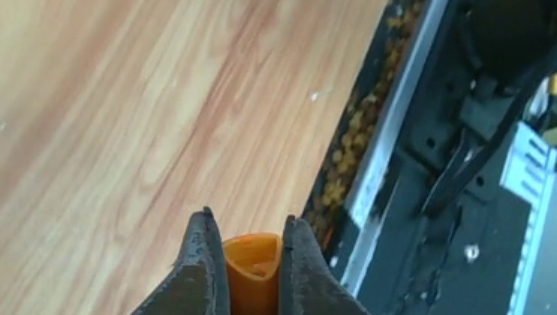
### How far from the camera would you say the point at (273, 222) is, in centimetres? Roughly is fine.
31

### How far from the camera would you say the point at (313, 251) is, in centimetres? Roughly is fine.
12

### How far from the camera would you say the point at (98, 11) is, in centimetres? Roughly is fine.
29

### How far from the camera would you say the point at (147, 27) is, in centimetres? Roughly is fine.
30

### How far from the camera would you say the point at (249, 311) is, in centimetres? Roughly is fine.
9

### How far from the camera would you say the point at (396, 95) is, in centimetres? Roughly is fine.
37

